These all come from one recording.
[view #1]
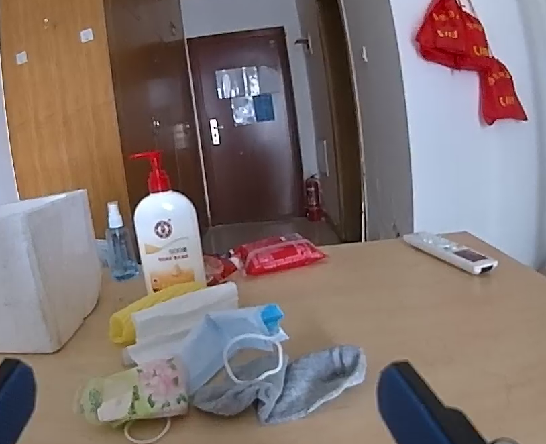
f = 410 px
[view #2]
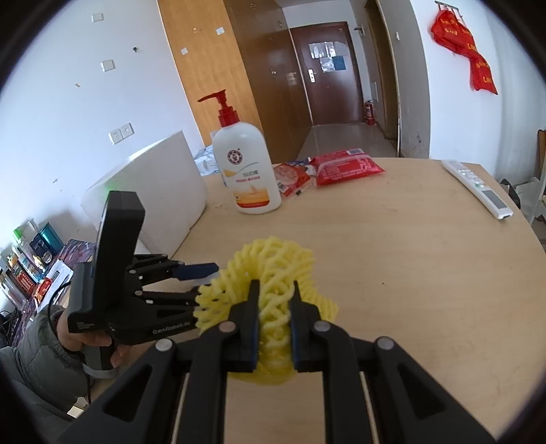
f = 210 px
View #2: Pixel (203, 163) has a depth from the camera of 148 cm.
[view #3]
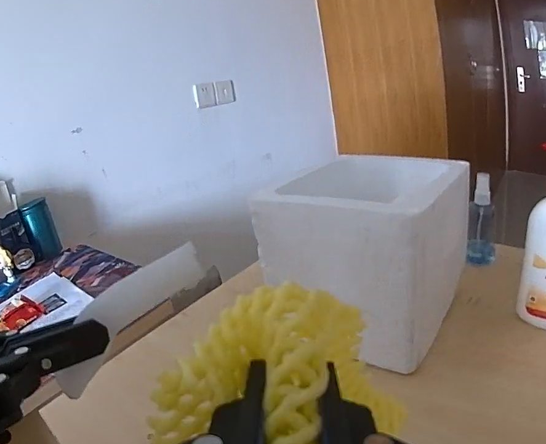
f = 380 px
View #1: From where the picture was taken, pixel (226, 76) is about 405 cm away.
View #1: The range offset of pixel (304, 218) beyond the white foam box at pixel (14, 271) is 395 cm.
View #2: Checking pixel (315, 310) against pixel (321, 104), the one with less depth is pixel (315, 310).
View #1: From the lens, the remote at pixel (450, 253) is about 55 cm away.
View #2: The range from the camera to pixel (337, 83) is 287 cm.
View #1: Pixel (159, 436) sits 26 cm from the camera.
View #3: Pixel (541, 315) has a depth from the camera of 31 cm.
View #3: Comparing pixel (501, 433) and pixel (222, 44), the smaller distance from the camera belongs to pixel (501, 433).
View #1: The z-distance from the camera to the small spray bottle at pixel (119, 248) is 62 cm.
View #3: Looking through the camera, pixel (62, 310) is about 54 cm away.
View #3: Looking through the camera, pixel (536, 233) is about 30 cm away.
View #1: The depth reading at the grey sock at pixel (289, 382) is 31 cm.
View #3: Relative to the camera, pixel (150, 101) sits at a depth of 110 cm.
